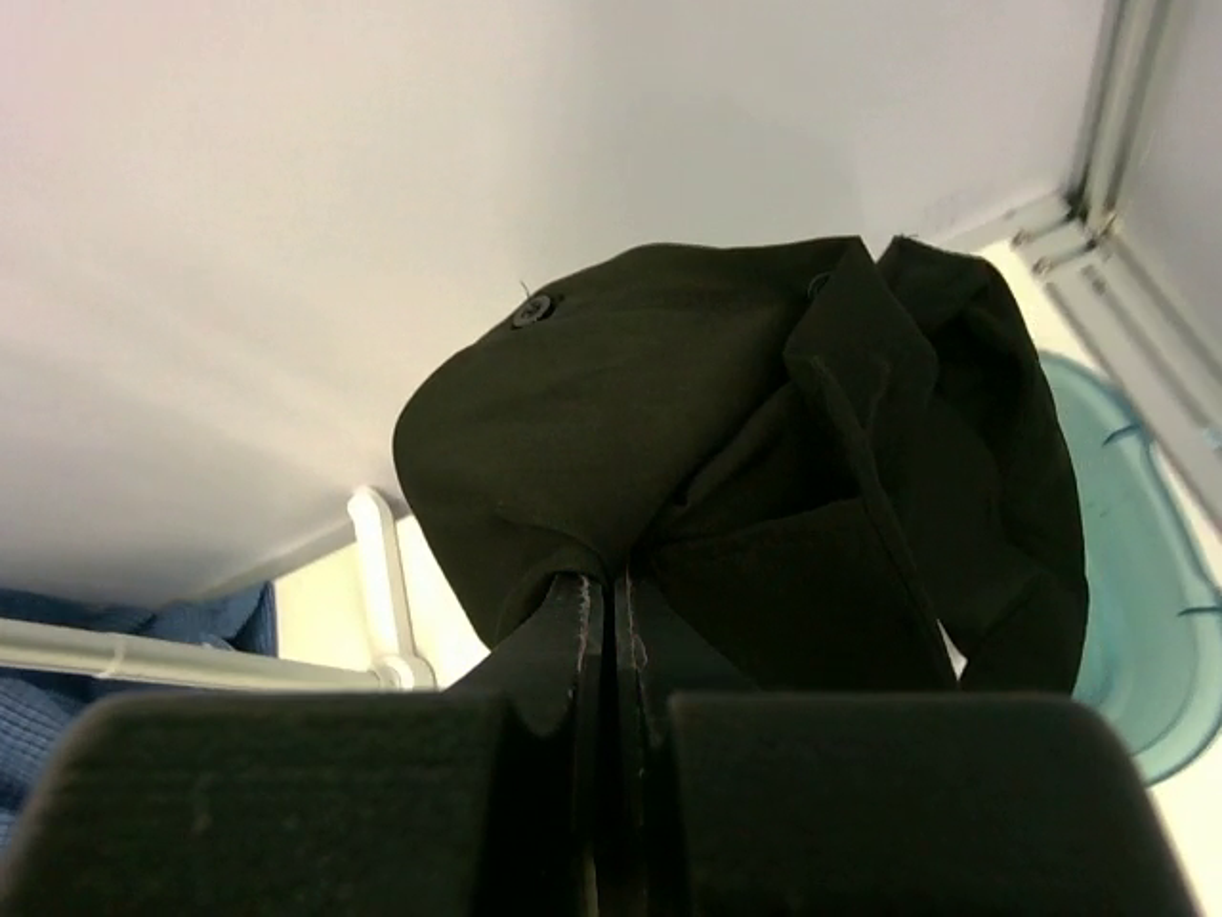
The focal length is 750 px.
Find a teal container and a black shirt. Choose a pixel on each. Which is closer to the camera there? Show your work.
Teal container: pixel (1129, 574), depth ≈ 41.1 cm
Black shirt: pixel (764, 440), depth ≈ 15.3 cm
Depths: 15.3 < 41.1
Answer: black shirt
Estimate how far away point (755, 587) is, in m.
0.148
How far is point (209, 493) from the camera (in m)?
0.622
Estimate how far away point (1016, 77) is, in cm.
46.7
